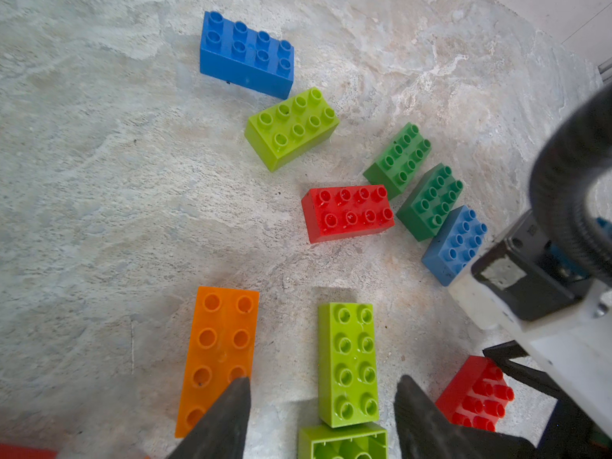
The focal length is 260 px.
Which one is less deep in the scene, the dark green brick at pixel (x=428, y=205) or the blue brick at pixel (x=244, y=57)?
I'd say the blue brick.
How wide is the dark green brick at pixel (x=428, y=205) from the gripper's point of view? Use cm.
3.2 cm wide.
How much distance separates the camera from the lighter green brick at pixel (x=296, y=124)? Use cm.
I'd estimate 17.4 cm.
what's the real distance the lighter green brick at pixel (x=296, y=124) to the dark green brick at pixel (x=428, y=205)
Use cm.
Looks like 11.6 cm.
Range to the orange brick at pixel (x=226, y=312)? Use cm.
I'd estimate 13.1 cm.
